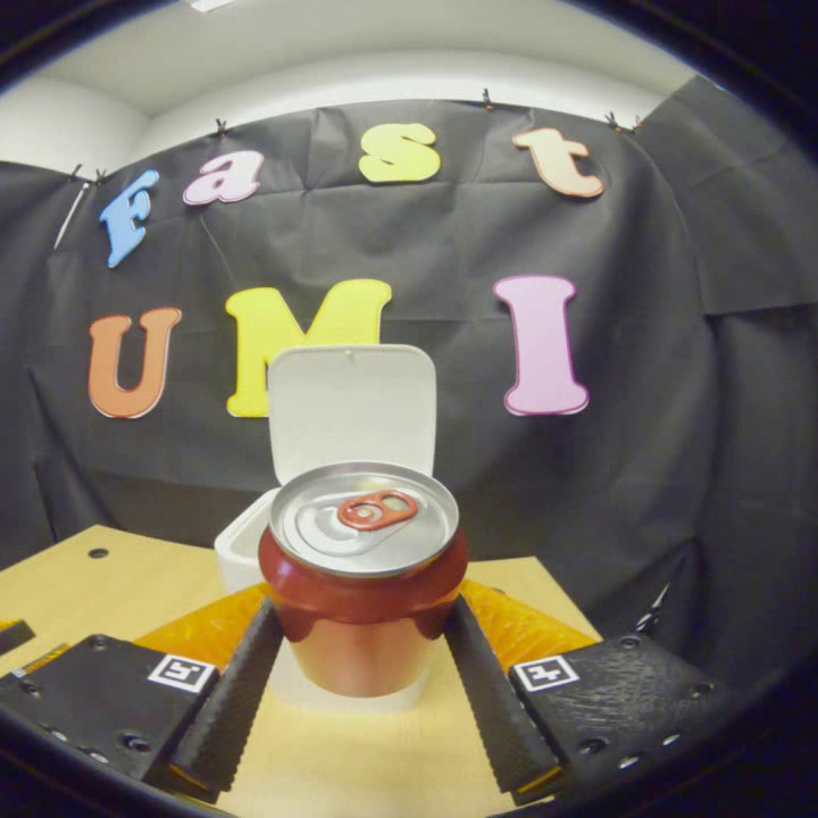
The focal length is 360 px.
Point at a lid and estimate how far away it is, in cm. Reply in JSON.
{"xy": [350, 390], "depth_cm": 40.5}
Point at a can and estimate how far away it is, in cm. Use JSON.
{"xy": [360, 549], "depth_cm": 9.3}
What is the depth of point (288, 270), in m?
0.702
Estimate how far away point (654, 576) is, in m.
0.594
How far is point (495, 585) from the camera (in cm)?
60.3
